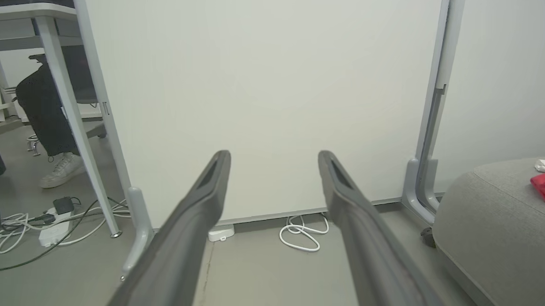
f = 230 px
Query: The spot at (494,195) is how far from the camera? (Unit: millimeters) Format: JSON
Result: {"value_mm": 458}
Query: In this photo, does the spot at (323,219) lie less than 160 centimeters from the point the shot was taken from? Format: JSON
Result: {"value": true}
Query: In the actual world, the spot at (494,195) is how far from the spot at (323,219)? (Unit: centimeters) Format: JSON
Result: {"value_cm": 54.4}
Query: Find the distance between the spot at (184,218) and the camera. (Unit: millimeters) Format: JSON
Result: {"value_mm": 71}
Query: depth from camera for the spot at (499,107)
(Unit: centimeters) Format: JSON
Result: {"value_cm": 76.5}
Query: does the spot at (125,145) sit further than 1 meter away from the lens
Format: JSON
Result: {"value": false}
